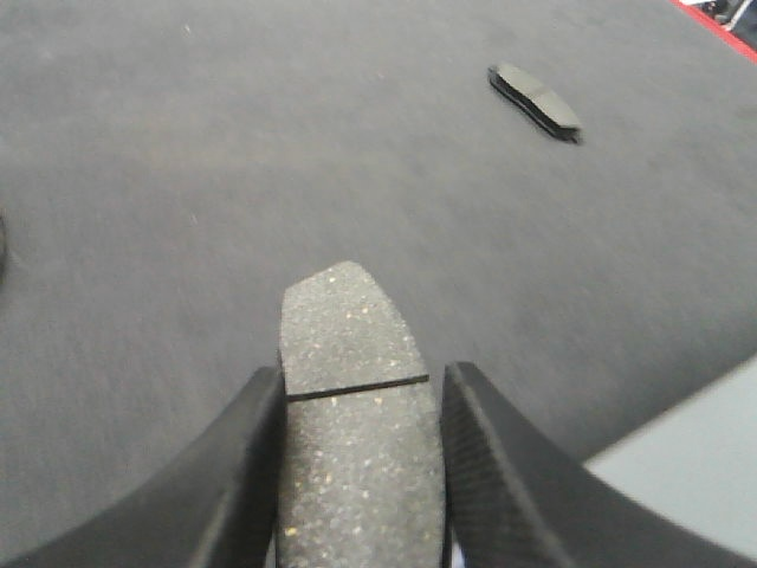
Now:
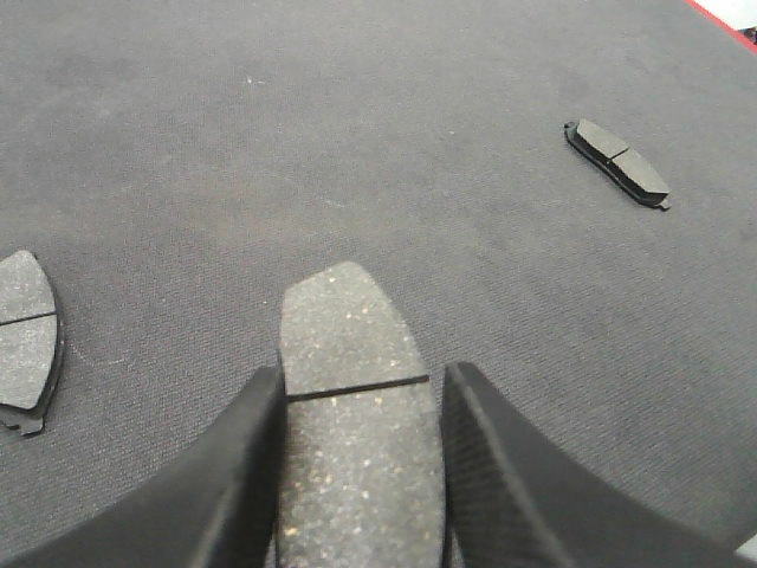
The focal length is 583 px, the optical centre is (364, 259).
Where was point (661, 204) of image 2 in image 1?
[574, 137]
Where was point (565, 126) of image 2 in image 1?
[489, 69]
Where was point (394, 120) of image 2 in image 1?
[326, 64]
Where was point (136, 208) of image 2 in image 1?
[74, 139]
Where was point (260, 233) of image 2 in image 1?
[193, 161]
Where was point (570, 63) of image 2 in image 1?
[500, 15]
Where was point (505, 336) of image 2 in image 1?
[420, 249]
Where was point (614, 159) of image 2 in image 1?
[533, 99]
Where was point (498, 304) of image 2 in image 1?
[415, 222]
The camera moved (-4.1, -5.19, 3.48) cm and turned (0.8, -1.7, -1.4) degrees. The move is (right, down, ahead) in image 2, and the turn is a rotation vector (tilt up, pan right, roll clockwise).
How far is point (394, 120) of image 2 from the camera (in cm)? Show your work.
Match in image 1: (326, 64)
Lens distortion: small
Without the rotation = (326, 64) rotated by (-0.8, 1.7, 1.4) degrees = (348, 73)
Parallax in y = 73 - 120 = -47 px
Pixels from centre = 73 - 259 = -186 px
Depth = (focal length · move down - pixels from centre · move ahead) / parallax = (583 · (-5.19) - (-186) · 3.48) / (-47) = (-3025.77 - (-647.28)) / (-47) = -2378.49 / (-47) = 50.6 cm
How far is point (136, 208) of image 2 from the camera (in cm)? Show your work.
Match in image 1: (74, 139)
Lens distortion: small
Without the rotation = (74, 139) rotated by (-0.8, 1.7, 1.4) degrees = (99, 142)
Parallax in y = 142 - 208 = -66 px
Pixels from centre = 142 - 259 = -117 px
Depth = (focal length · move down - pixels from centre · move ahead) / parallax = (583 · (-5.19) - (-117) · 3.48) / (-66) = (-3025.77 - (-407.16)) / (-66) = -2618.61 / (-66) = 39.7 cm
